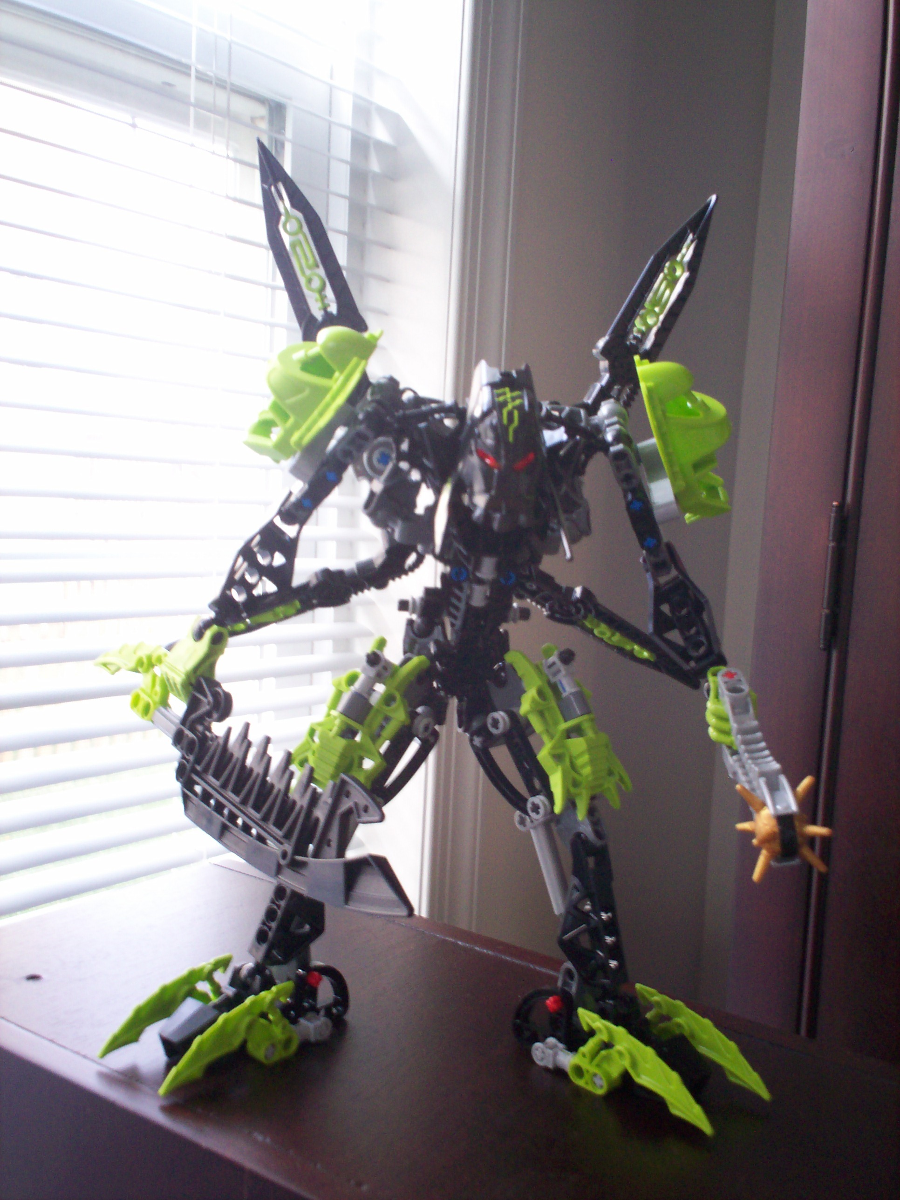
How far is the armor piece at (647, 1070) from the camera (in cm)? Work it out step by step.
Edge pixels: (571, 1058), (714, 1132)
Physical size: about 4.9 cm
Size in pixels = sqrt((714 - 571)^2 + (1132 - 1058)^2) = 161 px
Focal length: about 1250 px
Depth = focal length * physical size / size in pixels = 1250 * 4.9 / 161 = 38.0 cm
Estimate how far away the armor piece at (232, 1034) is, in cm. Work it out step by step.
Edge pixels: (158, 1093), (296, 1032)
Physical size: about 4.7 cm
Size in pixels = sqrt((296 - 158)^2 + (1093 - 1032)^2) = 151 px
Depth = focal length * physical size / size in pixels = 1250 * 4.7 / 151 = 38.9 cm
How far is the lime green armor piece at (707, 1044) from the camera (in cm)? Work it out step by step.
Edge pixels: (636, 984), (770, 1099)
Physical size: about 5.7 cm
Size in pixels = sqrt((770 - 636)^2 + (1099 - 984)^2) = 177 px
Depth = focal length * physical size / size in pixels = 1250 * 5.7 / 177 = 40.3 cm
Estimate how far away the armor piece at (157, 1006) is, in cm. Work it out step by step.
Edge pixels: (98, 1057), (231, 954)
Physical size: about 5.5 cm
Size in pixels = sqrt((231 - 98)^2 + (1057 - 954)^2) = 168 px
Depth = focal length * physical size / size in pixels = 1250 * 5.5 / 168 = 40.9 cm
